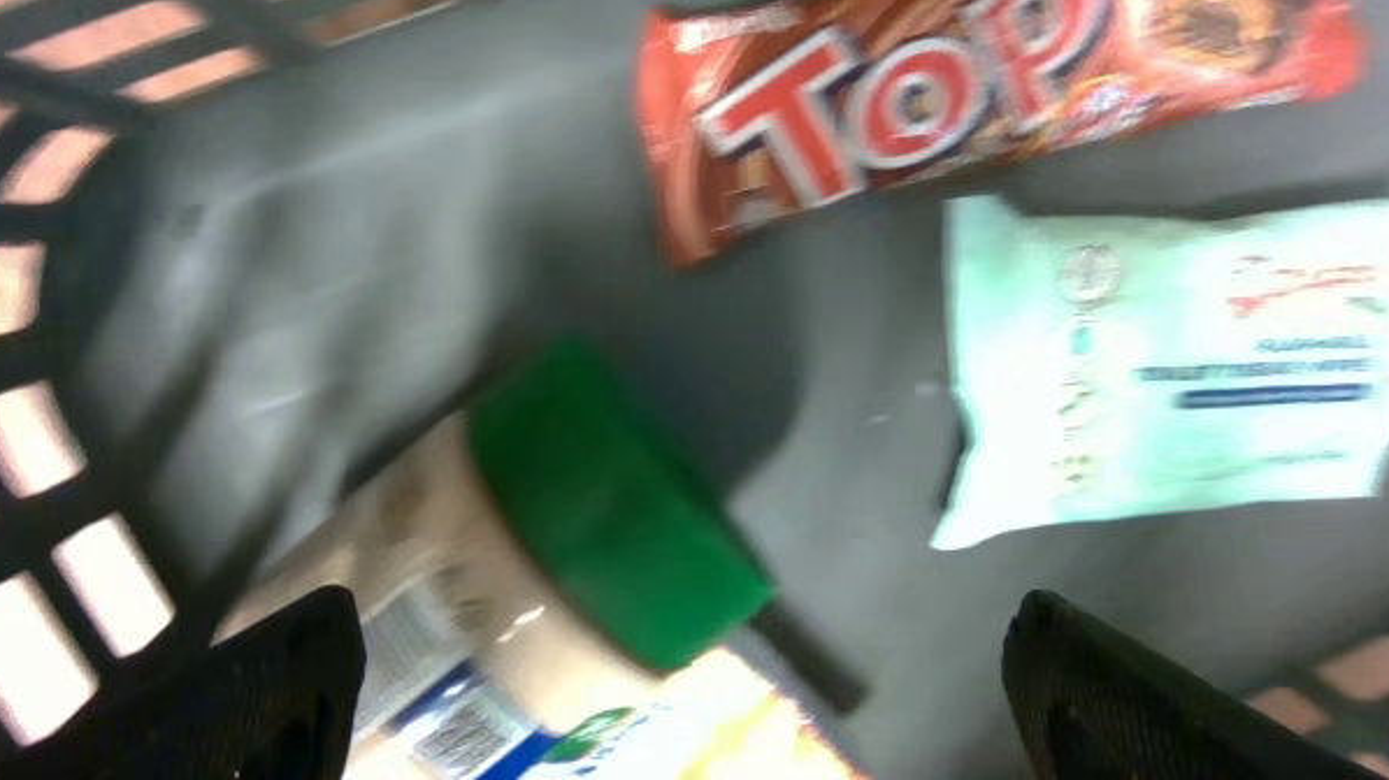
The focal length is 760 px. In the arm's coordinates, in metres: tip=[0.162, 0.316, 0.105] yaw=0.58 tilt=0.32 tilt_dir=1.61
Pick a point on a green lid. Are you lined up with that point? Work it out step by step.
Green lid: pixel (609, 509)
Going straight down, the gripper lands at: (646, 546)
Offset right in the image ≈ -0.006 m
Offset up in the image ≈ 0.006 m
Image right, in the arm's axes = (cos(yaw), sin(yaw)) = (cos(0.58), sin(0.58)) = (0.836, 0.548)
Image up, in the arm's axes = (-sin(yaw), cos(yaw)) = (-0.548, 0.836)
Move = offset right × image right + offset up × image up = -0.006 × (0.836, 0.548) + 0.006 × (-0.548, 0.836) = (-0.008, 0.002) m
New position = tip + move = (0.162, 0.316) + (-0.008, 0.002) = (0.154, 0.318) m
Distance to move = √((-0.008)² + 0.002²) = 0.008 m
Lined up (within 0.02 m)? 0.008 < 0.02, so yes
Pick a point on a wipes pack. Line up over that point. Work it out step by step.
Wipes pack: pixel (1181, 351)
Going straight down, the gripper lands at: (646, 546)
Offset right in the image ≈ 0.131 m
Offset up in the image ≈ 0.023 m
Image right, in the arm's axes = (cos(yaw), sin(yaw)) = (cos(0.58), sin(0.58)) = (0.836, 0.548)
Image up, in the arm's axes = (-sin(yaw), cos(yaw)) = (-0.548, 0.836)
Move = offset right × image right + offset up × image up = 0.131 × (0.836, 0.548) + 0.023 × (-0.548, 0.836) = (0.097, 0.091) m
New position = tip + move = (0.162, 0.316) + (0.097, 0.091) = (0.259, 0.407) m
Distance to move = √(0.097² + 0.091²) = 0.133 m
Already lined up (within 0.02 m)? 0.133 ≥ 0.02, so no
